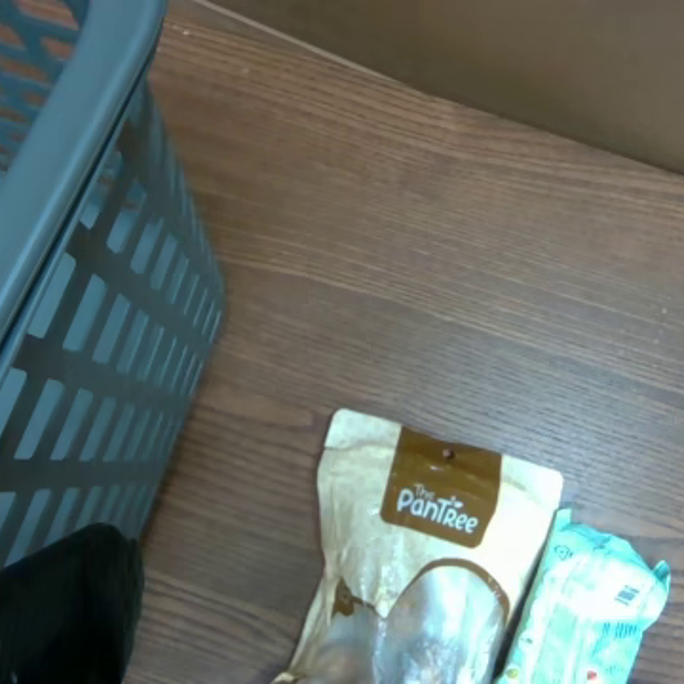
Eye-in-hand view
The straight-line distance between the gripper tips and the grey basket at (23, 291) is 4.8 inches.
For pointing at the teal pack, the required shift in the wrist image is down.
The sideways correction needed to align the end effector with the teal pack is 4.1 inches to the right.
